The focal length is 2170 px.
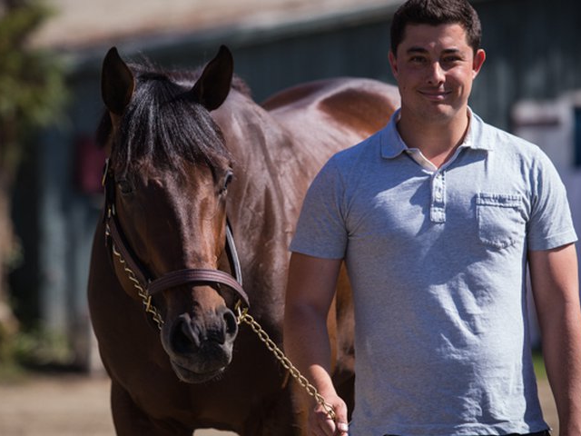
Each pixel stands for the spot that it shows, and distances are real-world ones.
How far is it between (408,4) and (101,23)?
978 inches

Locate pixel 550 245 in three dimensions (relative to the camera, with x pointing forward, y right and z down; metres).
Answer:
(5.30, 0.64, 0.07)

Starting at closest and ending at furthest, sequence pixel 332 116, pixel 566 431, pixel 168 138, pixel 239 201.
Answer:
pixel 566 431
pixel 168 138
pixel 239 201
pixel 332 116

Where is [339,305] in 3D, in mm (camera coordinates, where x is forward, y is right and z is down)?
(8086, 181, 327)

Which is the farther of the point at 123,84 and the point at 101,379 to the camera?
the point at 101,379

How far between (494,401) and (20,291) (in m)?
19.2

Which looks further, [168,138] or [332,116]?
[332,116]

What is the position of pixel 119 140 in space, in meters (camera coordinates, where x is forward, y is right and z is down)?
(6.42, -0.51, -0.23)

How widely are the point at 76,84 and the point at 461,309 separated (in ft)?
58.5

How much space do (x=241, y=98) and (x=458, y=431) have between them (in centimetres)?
317

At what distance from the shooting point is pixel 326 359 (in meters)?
5.53

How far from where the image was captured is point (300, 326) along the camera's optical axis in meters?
5.55

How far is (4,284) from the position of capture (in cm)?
2230

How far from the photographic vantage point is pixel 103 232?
24.4ft

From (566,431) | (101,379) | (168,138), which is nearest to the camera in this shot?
(566,431)

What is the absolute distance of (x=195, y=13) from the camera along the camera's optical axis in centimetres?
2860

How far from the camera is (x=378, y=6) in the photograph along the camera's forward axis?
73.3 ft

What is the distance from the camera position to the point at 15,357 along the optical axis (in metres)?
21.1

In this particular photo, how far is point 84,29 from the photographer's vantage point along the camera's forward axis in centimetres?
2868

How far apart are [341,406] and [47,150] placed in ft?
56.9

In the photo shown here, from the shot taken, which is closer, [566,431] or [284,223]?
[566,431]

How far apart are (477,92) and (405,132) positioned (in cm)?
1749

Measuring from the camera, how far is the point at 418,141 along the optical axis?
5.46 m
